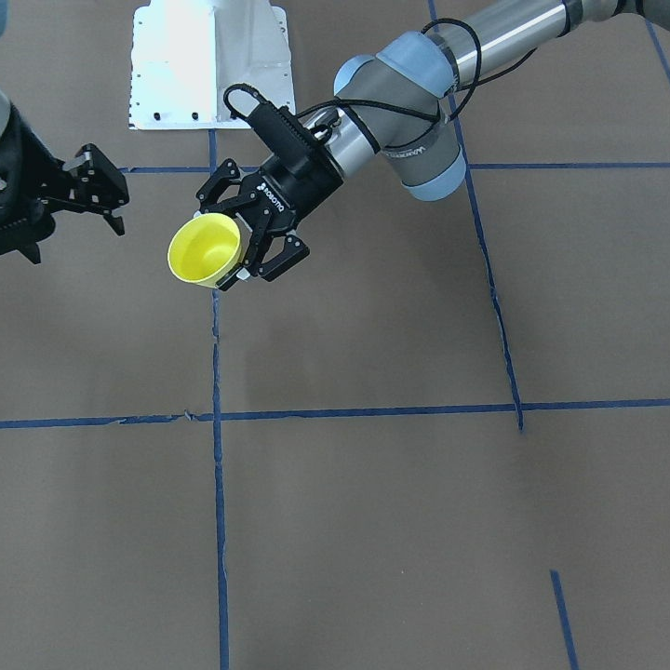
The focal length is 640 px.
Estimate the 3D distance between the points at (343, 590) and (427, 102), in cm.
55.1
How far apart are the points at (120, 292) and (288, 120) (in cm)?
39.4
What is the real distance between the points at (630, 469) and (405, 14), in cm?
84.3
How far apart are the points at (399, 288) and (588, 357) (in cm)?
27.5
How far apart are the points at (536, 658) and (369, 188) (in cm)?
67.1
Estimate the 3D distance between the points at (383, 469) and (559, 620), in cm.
26.1
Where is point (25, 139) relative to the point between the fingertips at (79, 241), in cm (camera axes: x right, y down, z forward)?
0.1, -5.6, -15.1
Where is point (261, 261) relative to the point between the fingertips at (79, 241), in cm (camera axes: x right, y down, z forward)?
18.4, 1.5, 4.9
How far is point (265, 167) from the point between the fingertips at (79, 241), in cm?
20.8
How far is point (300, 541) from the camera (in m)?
0.778
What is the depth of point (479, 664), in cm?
72.8
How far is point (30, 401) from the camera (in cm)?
83.3
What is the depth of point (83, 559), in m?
0.757
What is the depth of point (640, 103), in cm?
109.0
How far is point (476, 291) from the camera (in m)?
0.927
